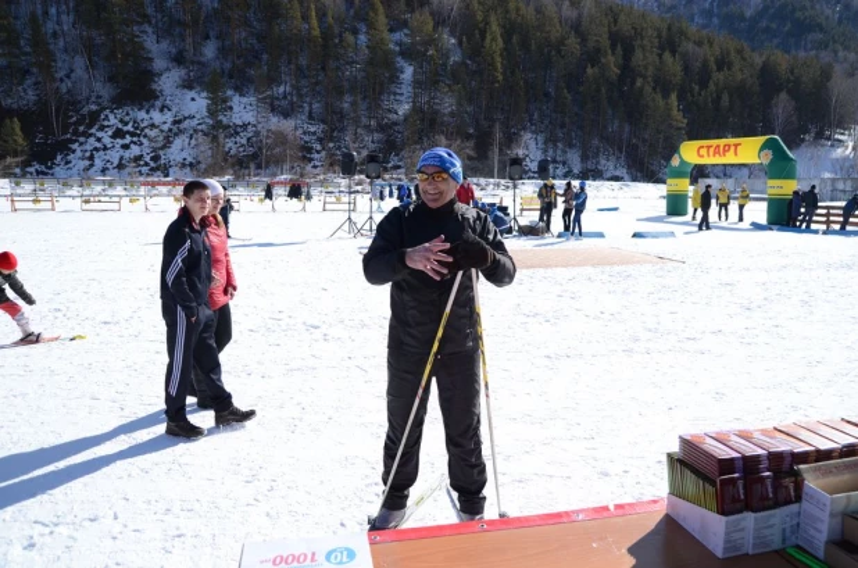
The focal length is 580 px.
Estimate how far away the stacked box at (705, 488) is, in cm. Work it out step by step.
Endpoints: (667, 472), (745, 500)
Actual size ≈ 24.4 cm
Size in pixels = √((745 - 667)² + (500 - 472)²) = 83 px
Depth = focal length · actual size / size in pixels = 580 · 24.4 / 83 = 170.5 cm
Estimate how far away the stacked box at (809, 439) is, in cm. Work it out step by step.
Endpoints: (776, 426), (838, 458)
Actual size ≈ 21.7 cm
Size in pixels = √((838 - 776)² + (458 - 426)²) = 70 px
Depth = focal length · actual size / size in pixels = 580 · 21.7 / 70 = 179.8 cm
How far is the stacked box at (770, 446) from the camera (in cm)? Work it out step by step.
Endpoints: (749, 429), (788, 471)
Actual size ≈ 17.0 cm
Size in pixels = √((788 - 749)² + (471 - 429)²) = 57 px
Depth = focal length · actual size / size in pixels = 580 · 17.0 / 57 = 173.0 cm
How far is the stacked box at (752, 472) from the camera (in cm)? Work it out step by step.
Endpoints: (727, 431), (766, 509)
Actual size ≈ 25.2 cm
Size in pixels = √((766 - 727)² + (509 - 431)²) = 87 px
Depth = focal length · actual size / size in pixels = 580 · 25.2 / 87 = 168.0 cm
